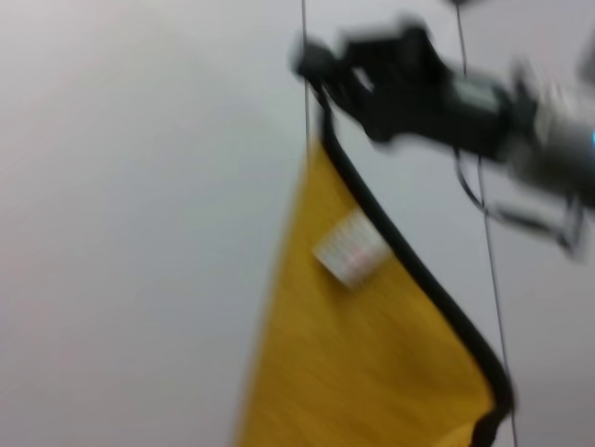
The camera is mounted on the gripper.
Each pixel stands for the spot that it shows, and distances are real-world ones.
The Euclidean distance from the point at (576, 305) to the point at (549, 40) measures 0.44 m.
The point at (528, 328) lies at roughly 0.83 m from the camera.
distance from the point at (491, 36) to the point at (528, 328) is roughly 0.52 m
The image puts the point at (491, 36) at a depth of 1.02 m.
